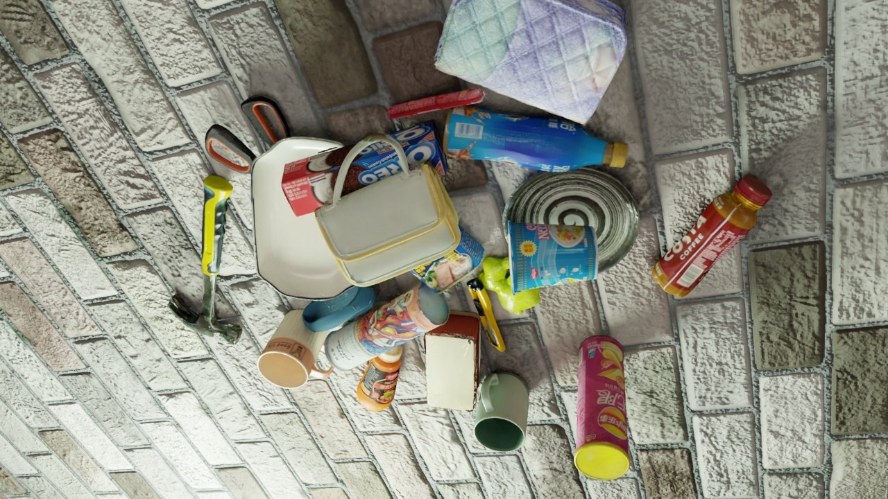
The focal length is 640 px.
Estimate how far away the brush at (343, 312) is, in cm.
99.4
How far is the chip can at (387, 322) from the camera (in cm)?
98.6
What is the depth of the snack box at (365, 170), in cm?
81.6
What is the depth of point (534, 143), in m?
0.74
